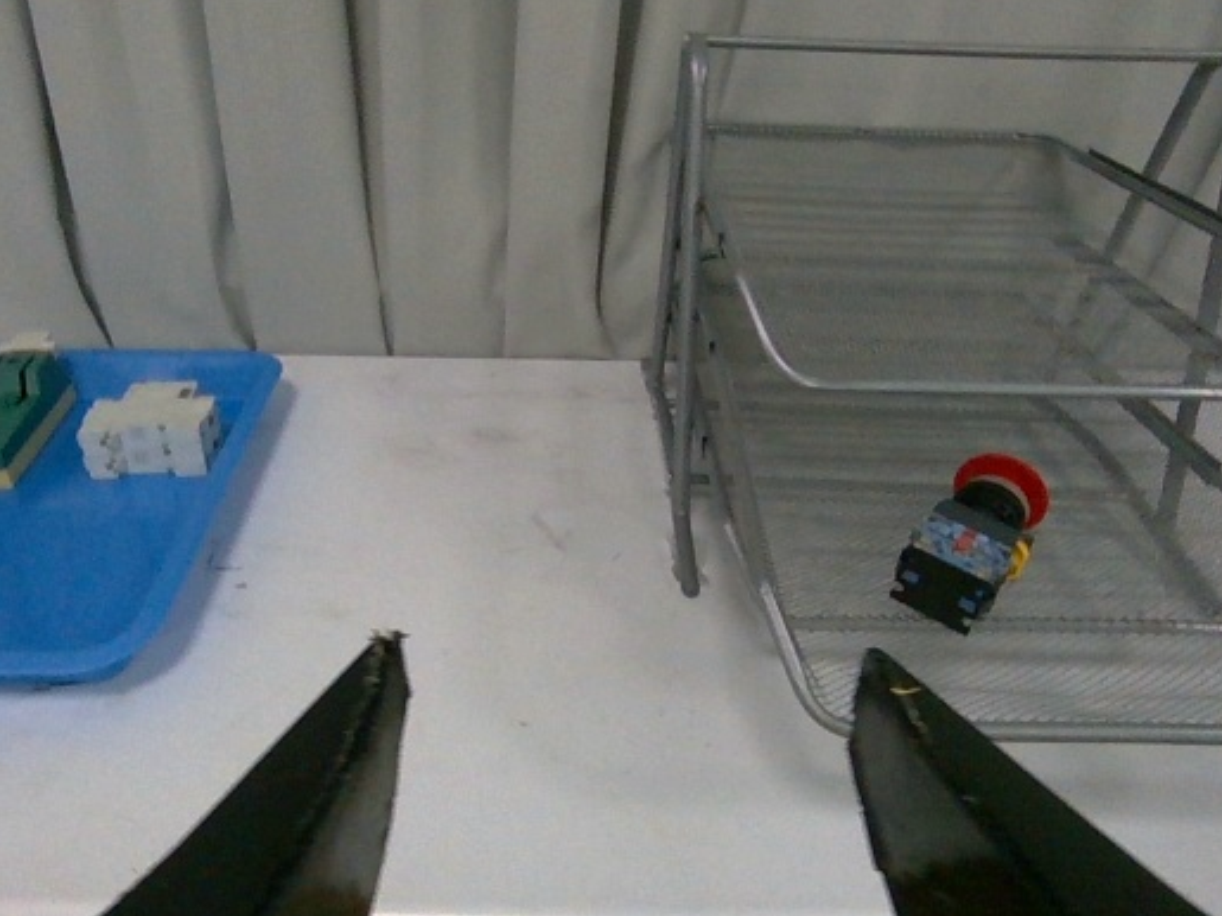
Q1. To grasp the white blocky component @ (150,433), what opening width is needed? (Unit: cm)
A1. About 8.4cm.

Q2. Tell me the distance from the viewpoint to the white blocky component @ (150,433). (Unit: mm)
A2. About 593mm.

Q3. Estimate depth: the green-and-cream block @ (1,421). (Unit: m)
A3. About 0.606m.

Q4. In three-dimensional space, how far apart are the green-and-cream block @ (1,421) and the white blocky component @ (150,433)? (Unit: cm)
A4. About 10.4cm.

